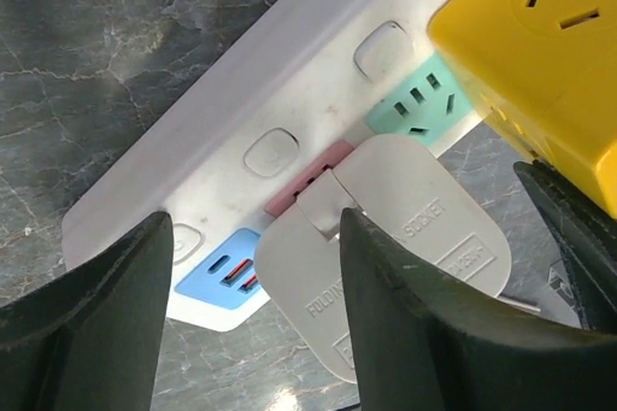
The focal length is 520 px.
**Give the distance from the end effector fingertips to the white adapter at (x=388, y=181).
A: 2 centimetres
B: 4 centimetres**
B

